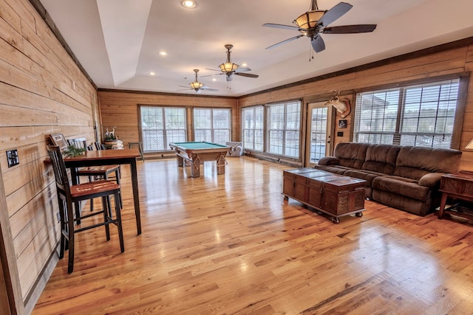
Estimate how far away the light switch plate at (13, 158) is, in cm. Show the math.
Edge pixels: (11, 149), (14, 166)
Physical size ≈ 11.7 cm
Size in pixels = √((14 - 11)² + (166 - 149)²) = 17 px
Focal length ≈ 220 px
Distance from the camera = focal length × physical size / size in pixels = 220 × 11.7 / 17 = 151.4 cm
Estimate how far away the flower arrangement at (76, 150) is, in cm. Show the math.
Edge pixels: (64, 151), (85, 151)
Physical size ≈ 23.0 cm
Size in pixels = 85 - 64 = 21 px
Distance from the camera = focal length × physical size / size in pixels = 220 × 23.0 / 21 = 241.0 cm
